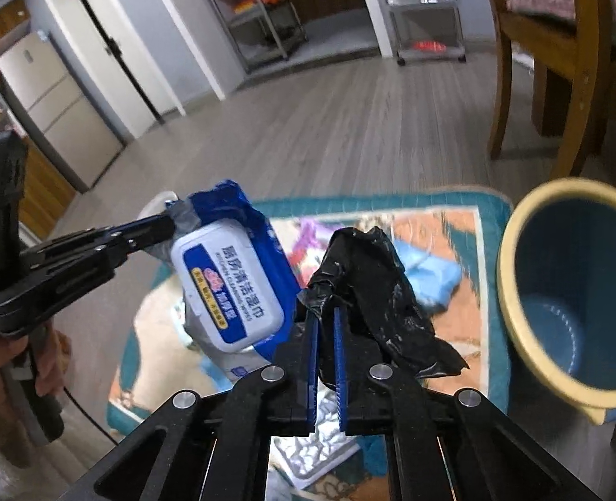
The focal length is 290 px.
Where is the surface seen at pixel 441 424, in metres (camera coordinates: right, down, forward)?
(0.036, 0.049, 0.062)

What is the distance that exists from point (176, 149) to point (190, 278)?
1601 mm

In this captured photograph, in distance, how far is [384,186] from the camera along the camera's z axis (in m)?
0.702

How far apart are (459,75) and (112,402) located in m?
1.483

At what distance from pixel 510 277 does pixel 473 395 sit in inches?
7.89

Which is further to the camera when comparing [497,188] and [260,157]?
[260,157]

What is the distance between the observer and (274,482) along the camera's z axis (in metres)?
0.209

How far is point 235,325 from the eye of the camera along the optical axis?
204mm

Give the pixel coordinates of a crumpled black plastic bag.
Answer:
[373,289]

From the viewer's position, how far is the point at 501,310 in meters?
0.209

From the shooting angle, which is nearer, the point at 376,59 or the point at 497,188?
the point at 497,188

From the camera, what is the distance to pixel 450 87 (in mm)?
881

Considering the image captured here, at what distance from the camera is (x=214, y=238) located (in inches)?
8.00

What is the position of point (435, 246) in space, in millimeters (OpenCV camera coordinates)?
(139, -4, 290)

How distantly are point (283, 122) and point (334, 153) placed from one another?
1.352ft

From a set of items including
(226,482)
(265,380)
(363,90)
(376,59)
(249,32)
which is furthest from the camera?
(249,32)

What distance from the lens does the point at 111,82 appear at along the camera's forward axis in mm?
1847

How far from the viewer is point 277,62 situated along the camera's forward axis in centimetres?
186.1
